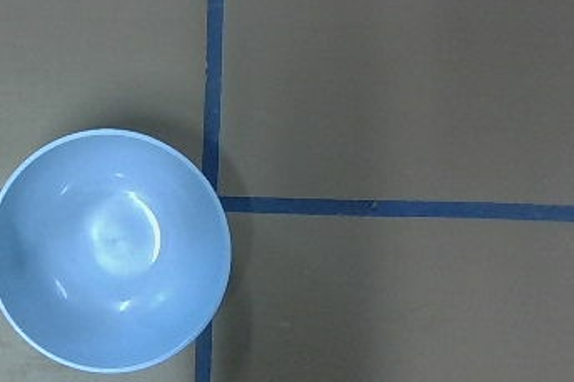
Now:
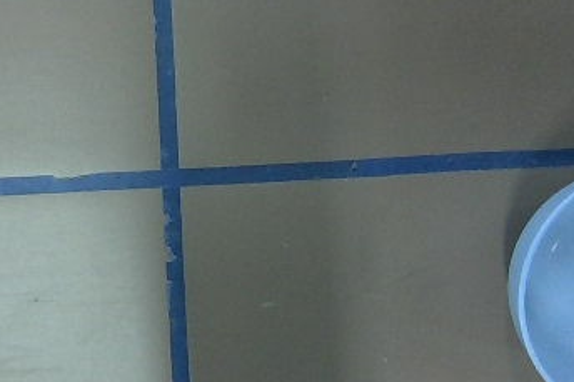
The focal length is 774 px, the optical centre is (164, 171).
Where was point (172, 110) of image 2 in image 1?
[214, 143]
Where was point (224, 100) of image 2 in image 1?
[260, 138]
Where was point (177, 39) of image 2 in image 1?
[223, 81]
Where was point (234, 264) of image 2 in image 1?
[258, 286]
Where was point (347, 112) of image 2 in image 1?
[369, 157]
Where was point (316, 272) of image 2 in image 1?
[332, 300]
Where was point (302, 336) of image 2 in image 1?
[316, 358]
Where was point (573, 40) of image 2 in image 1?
out of view
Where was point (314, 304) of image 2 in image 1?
[329, 329]
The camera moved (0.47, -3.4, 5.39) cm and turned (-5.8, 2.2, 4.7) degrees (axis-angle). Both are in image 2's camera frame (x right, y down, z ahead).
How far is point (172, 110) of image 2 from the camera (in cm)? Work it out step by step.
In image 1: (214, 143)
Lens distortion: small
With the camera's turn undone = (214, 143) rotated by (5.8, -2.2, -4.7) degrees = (179, 61)
Parallax in y = 61 - 110 = -49 px
Pixels from centre = 61 - 171 = -110 px
Depth = (focal length * move down - pixels from centre * move ahead) / parallax = (774 * (-3.4) - (-110) * 5.39) / (-49) = (-2631.6 - (-592.9)) / (-49) = -2038.7 / (-49) = 41.6 cm
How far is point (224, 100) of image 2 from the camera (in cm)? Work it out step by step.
In image 1: (260, 138)
Lens distortion: small
With the camera's turn undone = (260, 138) rotated by (5.8, -2.2, -4.7) degrees = (224, 53)
Parallax in y = 53 - 100 = -47 px
Pixels from centre = 53 - 171 = -118 px
Depth = (focal length * move down - pixels from centre * move ahead) / parallax = (774 * (-3.4) - (-118) * 5.39) / (-47) = (-2631.6 - (-636.02)) / (-47) = -1995.58 / (-47) = 42.5 cm
